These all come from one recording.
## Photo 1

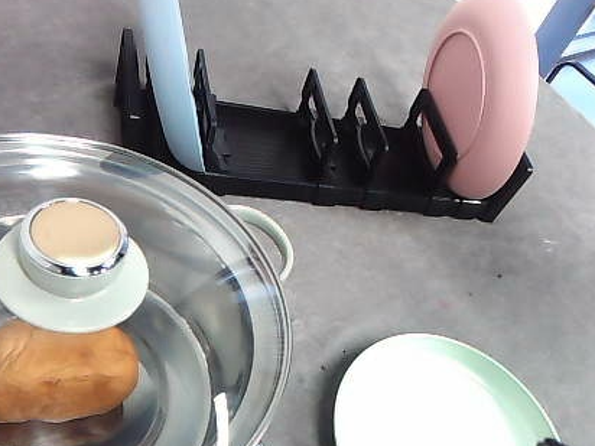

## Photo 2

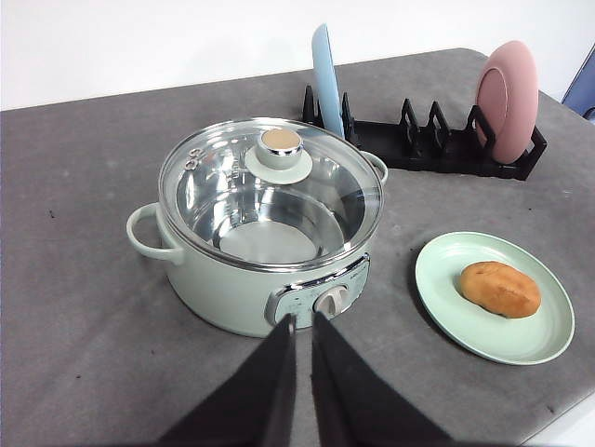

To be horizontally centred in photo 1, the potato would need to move right.
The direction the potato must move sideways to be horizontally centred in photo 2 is left.
